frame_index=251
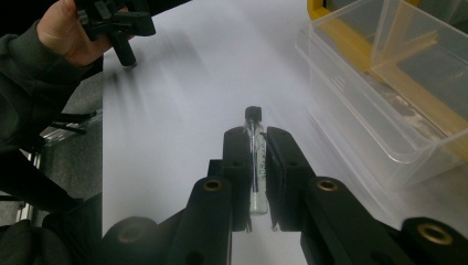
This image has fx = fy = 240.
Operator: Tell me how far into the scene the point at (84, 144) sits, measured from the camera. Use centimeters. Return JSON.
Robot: {"result_cm": 129.8}
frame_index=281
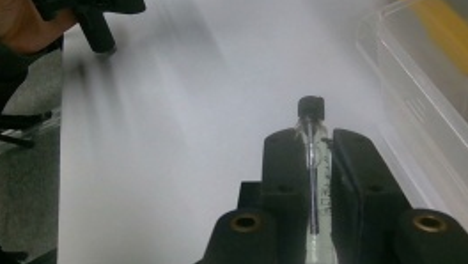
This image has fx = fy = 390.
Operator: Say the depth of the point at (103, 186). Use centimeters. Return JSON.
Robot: {"result_cm": 31.4}
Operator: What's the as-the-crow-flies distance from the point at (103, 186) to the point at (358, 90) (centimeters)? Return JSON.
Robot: {"result_cm": 21.2}
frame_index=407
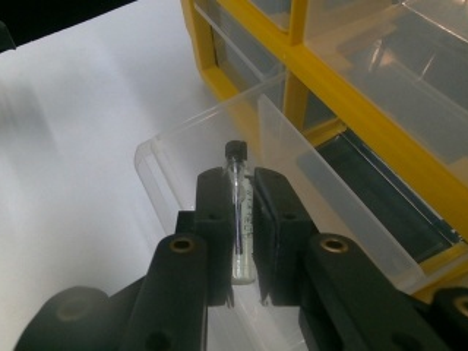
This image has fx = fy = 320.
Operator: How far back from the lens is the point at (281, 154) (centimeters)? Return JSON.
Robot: {"result_cm": 18.9}
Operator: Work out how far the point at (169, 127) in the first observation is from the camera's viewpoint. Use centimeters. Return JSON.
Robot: {"result_cm": 29.7}
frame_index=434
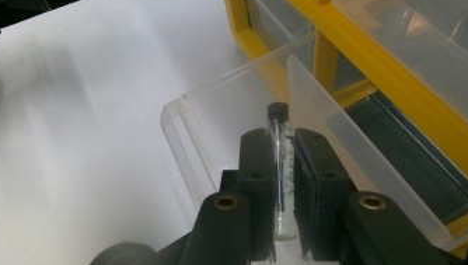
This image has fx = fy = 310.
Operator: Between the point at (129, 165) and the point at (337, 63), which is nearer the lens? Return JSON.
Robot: {"result": "point at (337, 63)"}
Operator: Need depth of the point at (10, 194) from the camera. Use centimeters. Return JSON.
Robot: {"result_cm": 27.4}
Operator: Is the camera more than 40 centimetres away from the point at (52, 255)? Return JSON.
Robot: {"result": false}
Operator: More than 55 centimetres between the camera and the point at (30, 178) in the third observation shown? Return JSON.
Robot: {"result": false}
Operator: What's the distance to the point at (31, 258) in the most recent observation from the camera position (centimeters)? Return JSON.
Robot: {"result_cm": 23.8}
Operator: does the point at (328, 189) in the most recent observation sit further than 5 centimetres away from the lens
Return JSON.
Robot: {"result": true}
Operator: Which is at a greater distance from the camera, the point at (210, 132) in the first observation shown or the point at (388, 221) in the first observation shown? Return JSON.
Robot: {"result": "point at (210, 132) in the first observation shown"}
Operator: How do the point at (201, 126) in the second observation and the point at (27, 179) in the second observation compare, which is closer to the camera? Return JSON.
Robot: {"result": "point at (201, 126) in the second observation"}
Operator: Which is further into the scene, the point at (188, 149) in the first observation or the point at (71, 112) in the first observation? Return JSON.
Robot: {"result": "point at (71, 112) in the first observation"}
